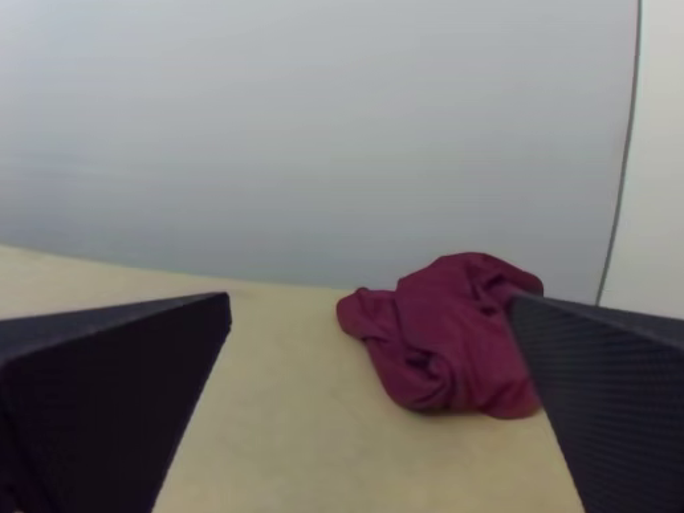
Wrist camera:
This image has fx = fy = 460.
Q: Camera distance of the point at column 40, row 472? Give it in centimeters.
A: Roughly 4.7 cm.
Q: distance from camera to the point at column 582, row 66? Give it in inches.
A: Close to 24.8 in.
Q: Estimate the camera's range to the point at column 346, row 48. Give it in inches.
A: Estimated at 23.7 in.
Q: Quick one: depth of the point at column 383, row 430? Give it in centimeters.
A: 31.8 cm from the camera.
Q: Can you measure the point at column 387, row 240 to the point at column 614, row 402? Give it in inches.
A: The distance is about 24.8 in.
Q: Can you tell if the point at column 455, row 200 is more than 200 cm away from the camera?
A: Nope
